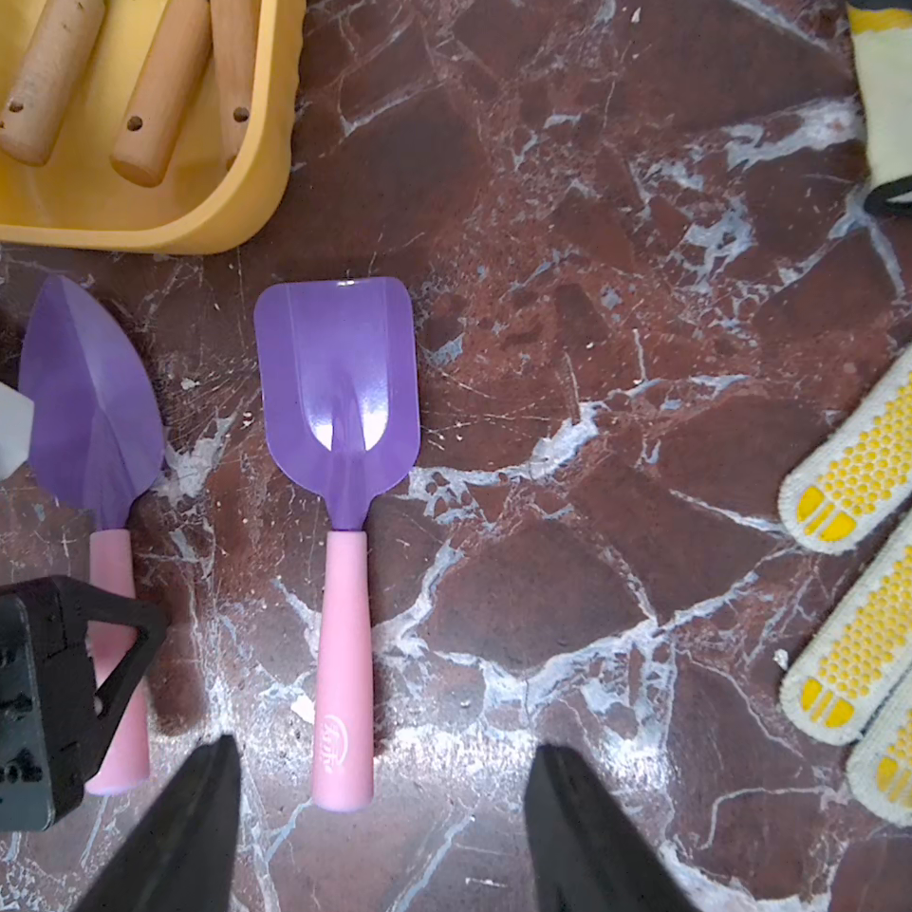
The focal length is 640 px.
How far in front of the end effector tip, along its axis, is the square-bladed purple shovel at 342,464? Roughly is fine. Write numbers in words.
one hundred seventy-eight millimetres

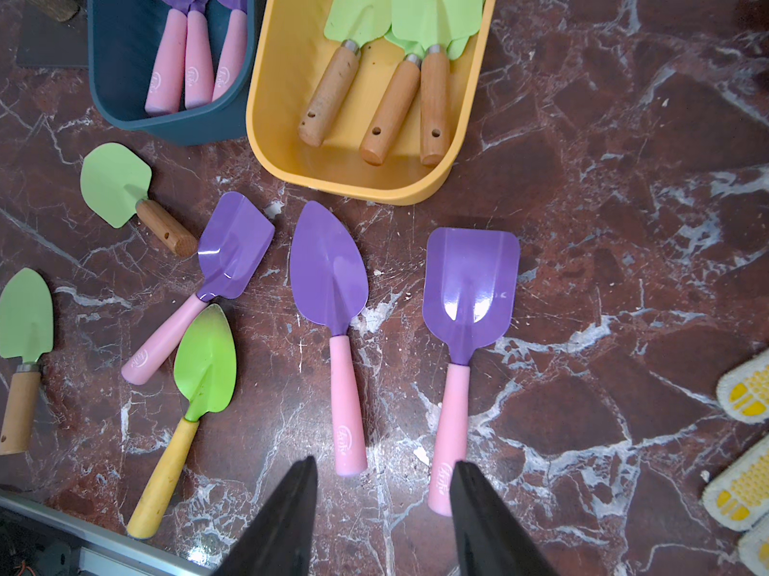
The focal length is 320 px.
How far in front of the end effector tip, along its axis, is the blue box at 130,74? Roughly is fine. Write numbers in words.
two hundred ninety-nine millimetres

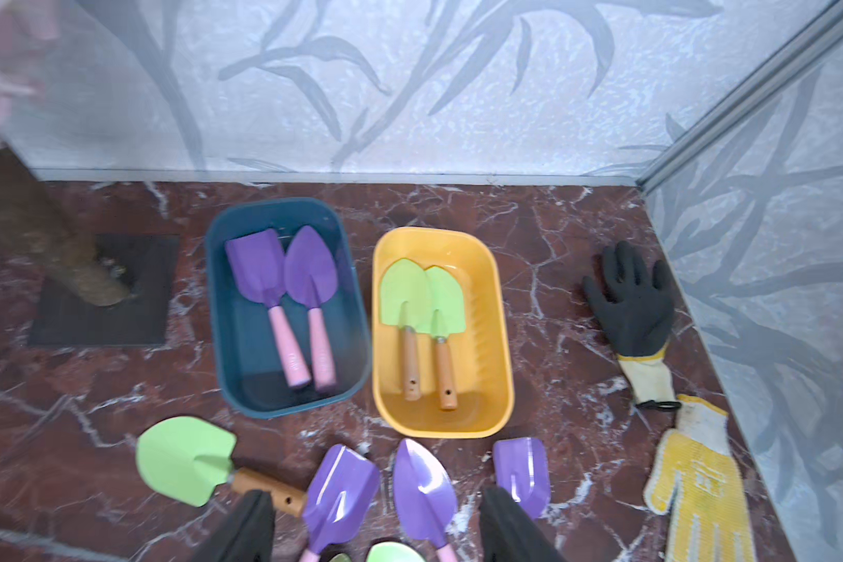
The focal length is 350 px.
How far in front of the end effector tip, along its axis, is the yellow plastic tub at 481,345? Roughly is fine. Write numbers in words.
three hundred forty millimetres

